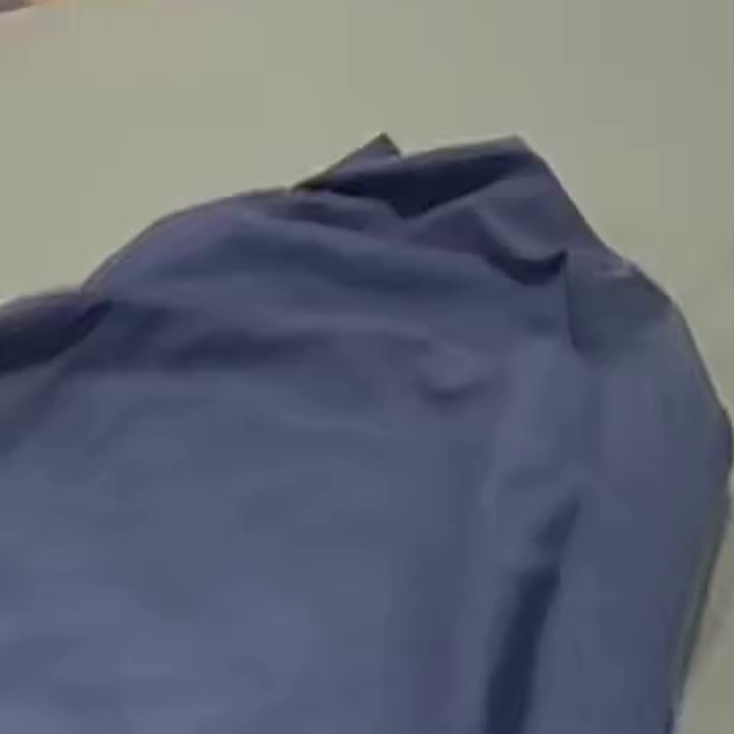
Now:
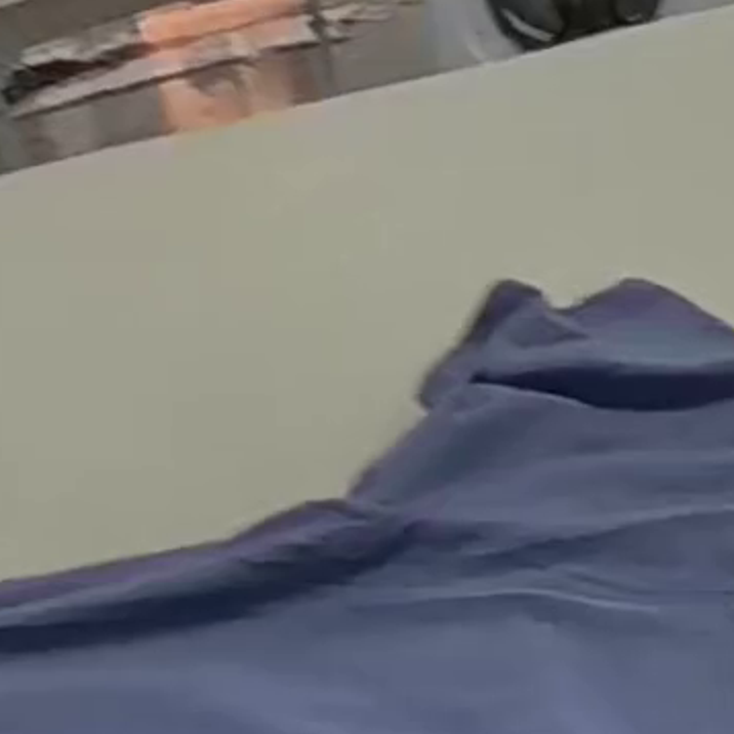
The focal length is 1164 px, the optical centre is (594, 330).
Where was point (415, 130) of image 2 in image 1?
[167, 39]
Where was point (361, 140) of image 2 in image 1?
[106, 49]
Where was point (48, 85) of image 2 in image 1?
out of view
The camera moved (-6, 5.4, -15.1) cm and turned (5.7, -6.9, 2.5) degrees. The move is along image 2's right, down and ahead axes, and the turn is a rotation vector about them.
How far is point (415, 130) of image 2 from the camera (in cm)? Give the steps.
Match in image 1: (167, 39)
Lens distortion: too large to triangulate
Depth by eye ≈ 96.9 cm
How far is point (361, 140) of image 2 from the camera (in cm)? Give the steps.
Match in image 1: (106, 49)
Lens distortion: too large to triangulate
Depth by eye ≈ 97.6 cm
